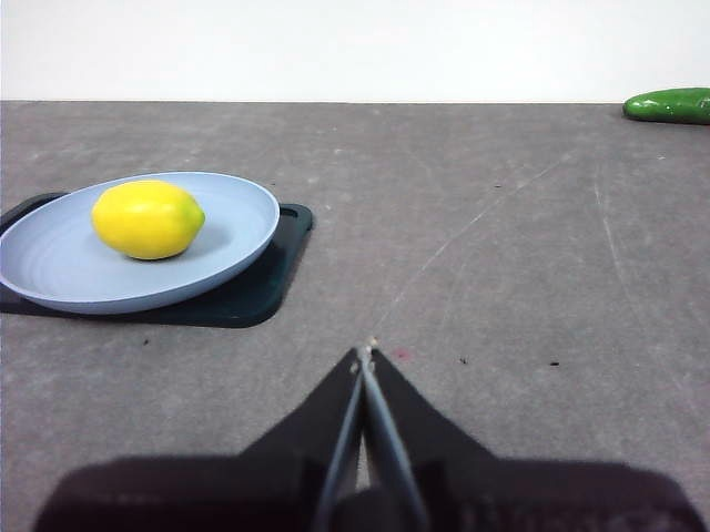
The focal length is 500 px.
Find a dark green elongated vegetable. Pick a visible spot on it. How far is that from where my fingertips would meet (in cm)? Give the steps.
Where the fingertips would meet: at (367, 384), depth ≈ 12.3 cm
Dark green elongated vegetable: at (668, 105), depth ≈ 61.0 cm
Ahead = object depth - fingertip depth = 61.0 - 12.3 = 48.7 cm
Right of the fingertips ≈ 36.9 cm
Down from the fingertips ≈ -22.3 cm
Total distance = √(ahead² + right² + down²) = √(48.7² + 36.9² + (-22.3)²) = 65.0 cm
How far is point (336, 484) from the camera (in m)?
0.086
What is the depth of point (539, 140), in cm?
59.5
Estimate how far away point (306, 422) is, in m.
0.089
